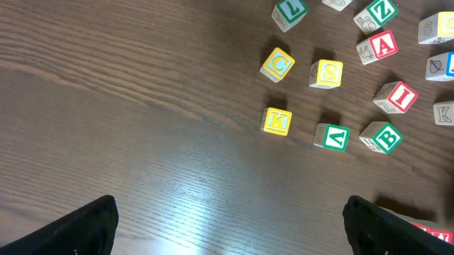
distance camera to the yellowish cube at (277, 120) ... 28.5 cm
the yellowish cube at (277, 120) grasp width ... 3.4 cm
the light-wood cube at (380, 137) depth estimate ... 28.6 cm
